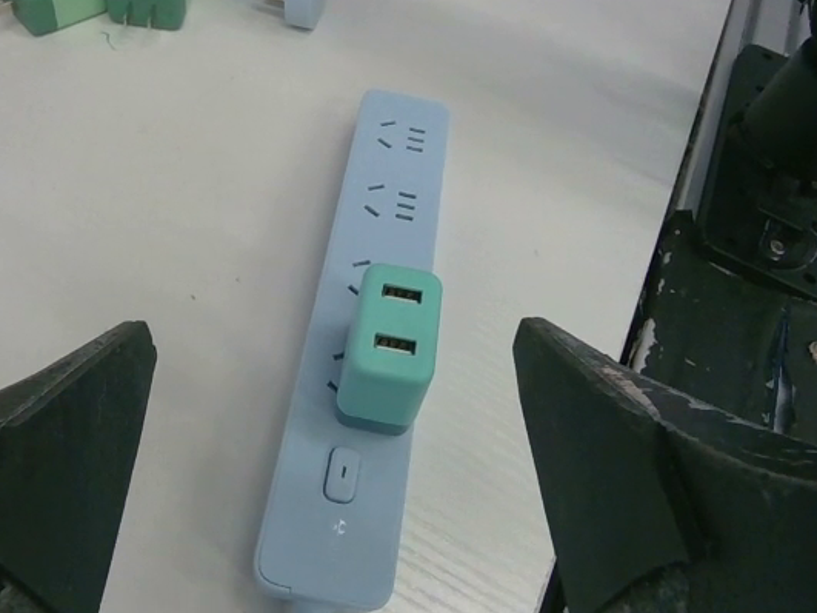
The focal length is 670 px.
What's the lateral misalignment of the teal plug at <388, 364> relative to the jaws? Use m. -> 0.015 m right
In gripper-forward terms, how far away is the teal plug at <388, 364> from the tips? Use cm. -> Approx. 1.7 cm
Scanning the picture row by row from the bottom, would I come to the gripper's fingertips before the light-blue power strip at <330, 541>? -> No
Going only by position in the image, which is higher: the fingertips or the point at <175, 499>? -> The fingertips
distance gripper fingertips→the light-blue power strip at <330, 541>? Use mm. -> Approx. 91 mm
